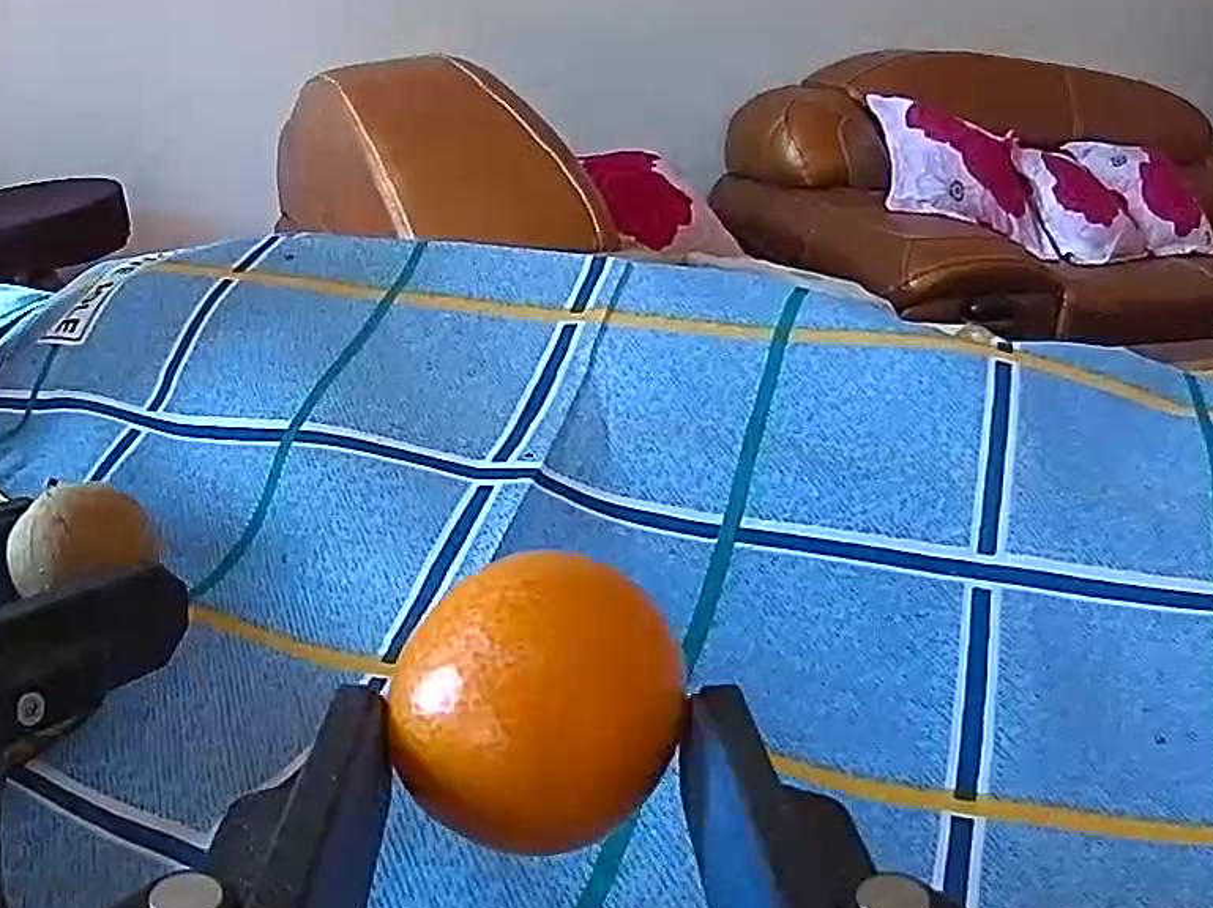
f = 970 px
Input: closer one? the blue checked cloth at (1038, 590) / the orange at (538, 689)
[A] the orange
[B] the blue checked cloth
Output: [A] the orange
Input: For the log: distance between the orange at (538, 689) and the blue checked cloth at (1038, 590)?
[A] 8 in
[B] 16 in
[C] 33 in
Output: [A] 8 in
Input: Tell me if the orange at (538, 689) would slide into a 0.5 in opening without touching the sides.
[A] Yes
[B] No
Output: [B] No
